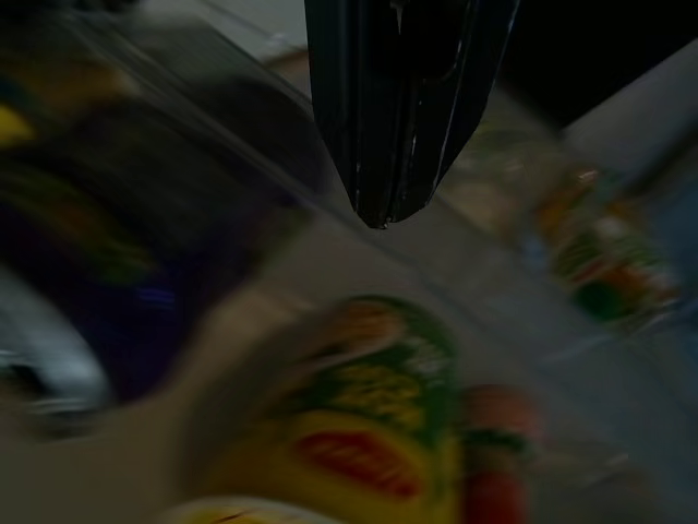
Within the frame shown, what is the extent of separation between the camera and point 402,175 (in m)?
0.084

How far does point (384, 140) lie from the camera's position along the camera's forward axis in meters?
0.075

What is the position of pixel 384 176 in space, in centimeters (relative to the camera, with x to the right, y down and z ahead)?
(0.7, -1.8, 8.3)

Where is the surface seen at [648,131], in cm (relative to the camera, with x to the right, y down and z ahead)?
(58.7, -26.6, 81.9)

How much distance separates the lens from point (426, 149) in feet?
0.254

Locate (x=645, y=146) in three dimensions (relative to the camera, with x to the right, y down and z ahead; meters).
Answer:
(0.593, -0.242, 0.838)

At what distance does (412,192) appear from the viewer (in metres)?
0.089

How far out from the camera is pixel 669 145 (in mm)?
827

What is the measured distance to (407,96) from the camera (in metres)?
0.068

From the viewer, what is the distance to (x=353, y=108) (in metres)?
0.070

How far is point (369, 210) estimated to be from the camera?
0.093m

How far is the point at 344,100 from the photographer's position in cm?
7.0
